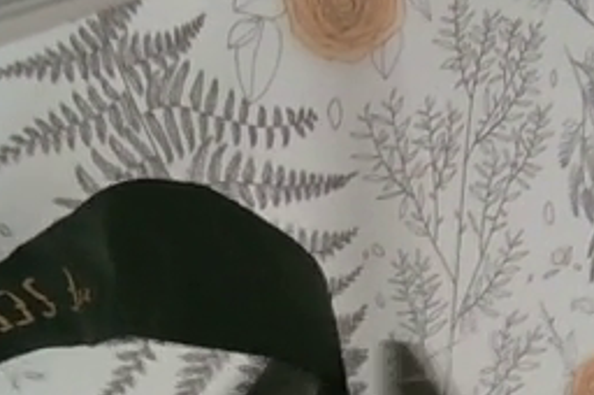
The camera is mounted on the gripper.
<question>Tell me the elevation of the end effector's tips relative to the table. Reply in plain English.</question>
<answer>I'd estimate 13.2 centimetres.</answer>
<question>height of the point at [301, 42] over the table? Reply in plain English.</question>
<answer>Its height is 0.0 centimetres.</answer>
